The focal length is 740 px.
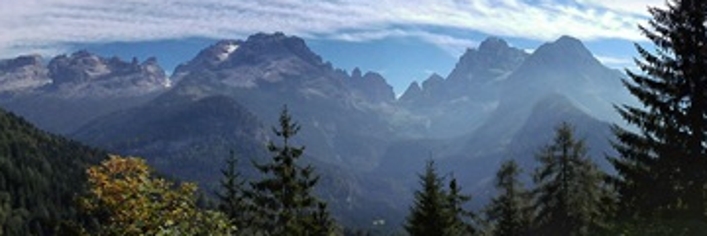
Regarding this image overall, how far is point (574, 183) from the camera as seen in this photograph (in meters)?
56.3

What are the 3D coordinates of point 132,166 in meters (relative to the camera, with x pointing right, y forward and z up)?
(-6.96, 22.71, -1.52)

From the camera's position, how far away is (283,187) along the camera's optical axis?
4811 cm

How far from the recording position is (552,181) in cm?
5738

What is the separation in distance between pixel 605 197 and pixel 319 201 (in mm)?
17830

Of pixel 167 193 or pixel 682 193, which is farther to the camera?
pixel 682 193

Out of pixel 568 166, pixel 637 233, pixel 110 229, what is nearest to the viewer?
pixel 110 229

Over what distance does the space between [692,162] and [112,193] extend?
1918 cm

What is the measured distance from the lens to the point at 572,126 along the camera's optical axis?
5867 cm

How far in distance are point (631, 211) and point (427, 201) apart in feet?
70.2

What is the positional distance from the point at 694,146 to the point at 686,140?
323 mm

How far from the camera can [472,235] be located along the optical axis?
62509 mm

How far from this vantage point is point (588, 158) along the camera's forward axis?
56.5 metres

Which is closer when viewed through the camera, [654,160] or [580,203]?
[654,160]

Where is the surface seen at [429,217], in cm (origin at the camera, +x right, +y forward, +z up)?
(482, 4817, -642)

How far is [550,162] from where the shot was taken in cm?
5682

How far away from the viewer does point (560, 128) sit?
5642 centimetres

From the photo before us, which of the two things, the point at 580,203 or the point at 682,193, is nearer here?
the point at 682,193

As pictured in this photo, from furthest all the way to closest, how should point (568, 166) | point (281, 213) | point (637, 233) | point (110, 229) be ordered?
point (568, 166)
point (281, 213)
point (637, 233)
point (110, 229)

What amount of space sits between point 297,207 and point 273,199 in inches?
73.6

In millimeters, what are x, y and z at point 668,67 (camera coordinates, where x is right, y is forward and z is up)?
(10858, 26424, 1733)

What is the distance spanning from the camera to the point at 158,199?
2419 centimetres

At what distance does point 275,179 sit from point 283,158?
5.24 feet
